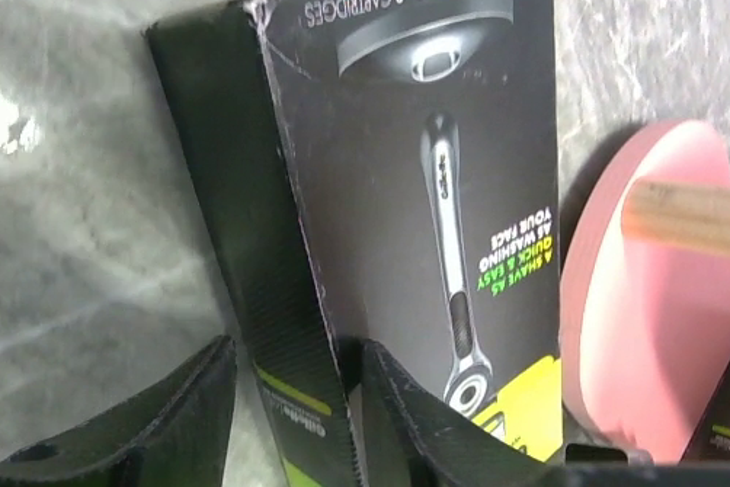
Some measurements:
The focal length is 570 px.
the box @ <365, 114> lateral position vs fingertips = 16 mm right
TCP lateral offset to the pink board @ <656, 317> = 204 mm right
